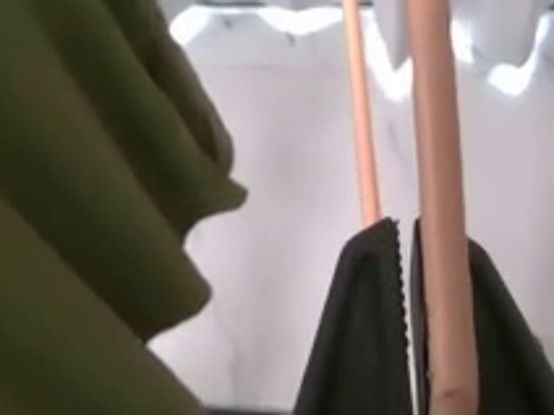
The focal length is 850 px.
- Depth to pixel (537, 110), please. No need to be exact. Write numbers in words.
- Four feet.
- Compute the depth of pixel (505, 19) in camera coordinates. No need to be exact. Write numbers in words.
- Four feet.
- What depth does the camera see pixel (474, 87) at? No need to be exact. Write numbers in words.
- Four feet.
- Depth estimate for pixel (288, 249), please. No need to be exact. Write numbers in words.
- Four feet.
